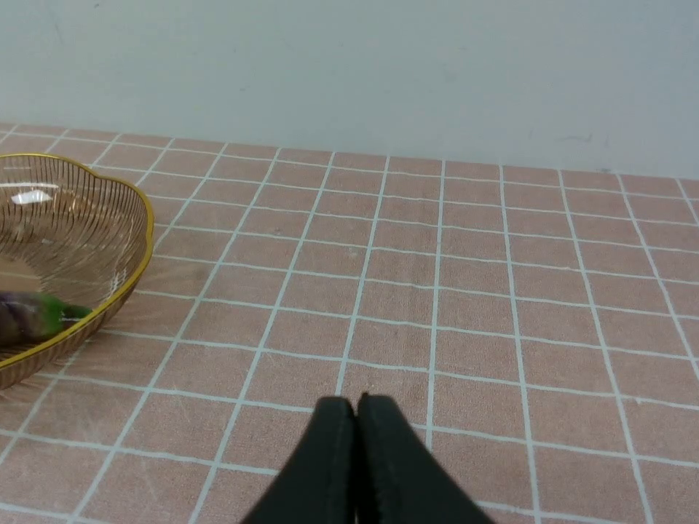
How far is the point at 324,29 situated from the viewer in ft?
1.698

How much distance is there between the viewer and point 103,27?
0.530 meters

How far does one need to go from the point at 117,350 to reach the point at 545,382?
228 mm

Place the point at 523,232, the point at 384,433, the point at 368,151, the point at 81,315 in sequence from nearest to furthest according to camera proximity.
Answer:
the point at 384,433
the point at 81,315
the point at 523,232
the point at 368,151

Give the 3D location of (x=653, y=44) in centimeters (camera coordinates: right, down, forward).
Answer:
(22.7, -16.3, 50.5)

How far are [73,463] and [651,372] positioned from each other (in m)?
0.297

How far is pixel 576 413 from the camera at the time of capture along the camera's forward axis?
1.097 ft

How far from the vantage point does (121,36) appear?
0.533 metres

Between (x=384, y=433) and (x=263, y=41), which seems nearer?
(x=384, y=433)

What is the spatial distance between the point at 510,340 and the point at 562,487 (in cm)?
9.9

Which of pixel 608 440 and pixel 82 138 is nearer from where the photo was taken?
pixel 608 440

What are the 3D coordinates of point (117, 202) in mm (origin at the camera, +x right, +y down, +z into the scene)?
(-147, -38, 418)

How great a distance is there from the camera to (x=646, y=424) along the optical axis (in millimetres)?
332

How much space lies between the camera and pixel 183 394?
0.327m

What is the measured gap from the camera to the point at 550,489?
0.295 m

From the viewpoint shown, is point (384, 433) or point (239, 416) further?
point (239, 416)

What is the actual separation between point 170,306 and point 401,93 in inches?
10.75

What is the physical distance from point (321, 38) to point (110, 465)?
0.363 m

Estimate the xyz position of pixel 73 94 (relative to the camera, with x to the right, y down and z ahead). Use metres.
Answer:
(-0.238, -0.144, 0.569)

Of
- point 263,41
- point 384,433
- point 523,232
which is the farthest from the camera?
point 263,41

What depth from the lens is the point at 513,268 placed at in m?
0.440

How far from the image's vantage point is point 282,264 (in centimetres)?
42.8

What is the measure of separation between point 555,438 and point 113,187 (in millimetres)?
301
